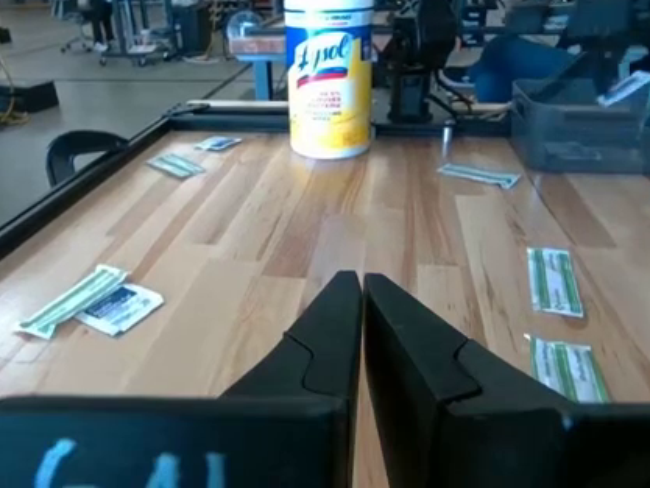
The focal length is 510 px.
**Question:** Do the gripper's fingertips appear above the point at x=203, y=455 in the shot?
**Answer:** Yes.

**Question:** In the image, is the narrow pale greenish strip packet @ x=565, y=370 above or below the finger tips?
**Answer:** Below.

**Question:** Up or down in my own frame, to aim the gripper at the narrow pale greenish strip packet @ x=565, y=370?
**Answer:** Down.

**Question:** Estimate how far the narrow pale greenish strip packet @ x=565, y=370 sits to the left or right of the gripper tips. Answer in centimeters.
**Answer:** 14 cm right.

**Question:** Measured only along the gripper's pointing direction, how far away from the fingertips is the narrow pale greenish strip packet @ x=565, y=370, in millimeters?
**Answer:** 164 mm.

